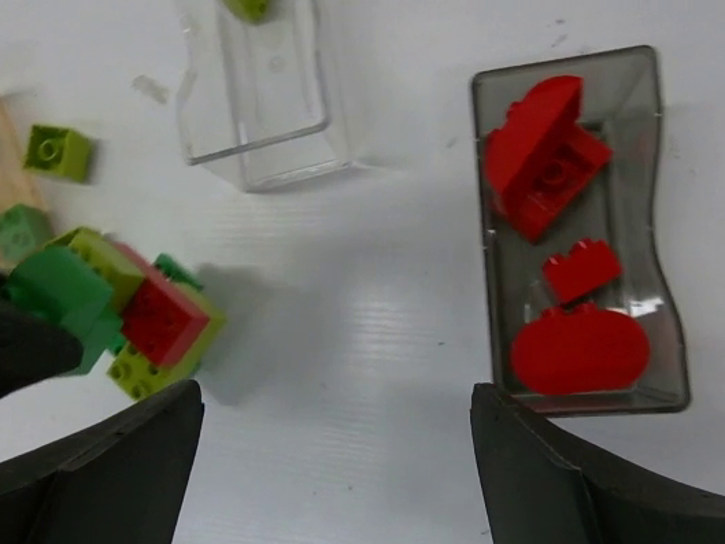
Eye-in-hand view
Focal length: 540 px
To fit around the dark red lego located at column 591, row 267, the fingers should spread 0.022 m.
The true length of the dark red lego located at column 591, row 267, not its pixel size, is 0.033 m.
